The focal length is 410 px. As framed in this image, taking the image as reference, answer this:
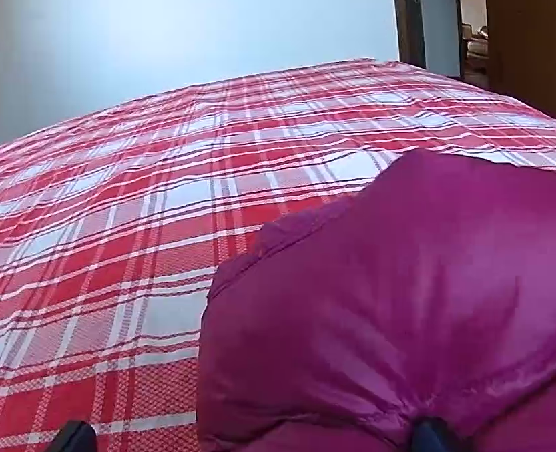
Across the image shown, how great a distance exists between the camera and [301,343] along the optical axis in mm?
108

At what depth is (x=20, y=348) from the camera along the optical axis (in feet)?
0.756

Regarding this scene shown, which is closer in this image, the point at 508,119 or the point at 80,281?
the point at 80,281

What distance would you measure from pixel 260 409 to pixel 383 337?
0.041 m

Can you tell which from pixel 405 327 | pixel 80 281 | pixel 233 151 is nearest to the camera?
pixel 405 327

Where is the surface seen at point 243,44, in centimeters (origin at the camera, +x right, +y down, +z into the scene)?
(-15.7, -94.2, 196.4)

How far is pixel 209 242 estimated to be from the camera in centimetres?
30.9

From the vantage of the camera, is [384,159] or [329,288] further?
[384,159]

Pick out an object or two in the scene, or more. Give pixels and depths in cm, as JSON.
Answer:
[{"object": "bed", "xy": [14, 282], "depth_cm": 31.4}]

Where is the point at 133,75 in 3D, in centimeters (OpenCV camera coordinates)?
(-70.4, -78.8, 189.7)

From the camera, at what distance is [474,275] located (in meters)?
0.102

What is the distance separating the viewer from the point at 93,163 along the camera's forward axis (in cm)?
58.1

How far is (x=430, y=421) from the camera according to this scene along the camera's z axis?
9.6 cm

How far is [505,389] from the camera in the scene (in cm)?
9.8

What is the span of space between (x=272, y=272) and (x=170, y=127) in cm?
61.0

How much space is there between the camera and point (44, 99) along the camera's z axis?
1.818 meters

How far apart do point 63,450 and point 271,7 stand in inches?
85.79

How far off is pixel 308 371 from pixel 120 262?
0.780 feet
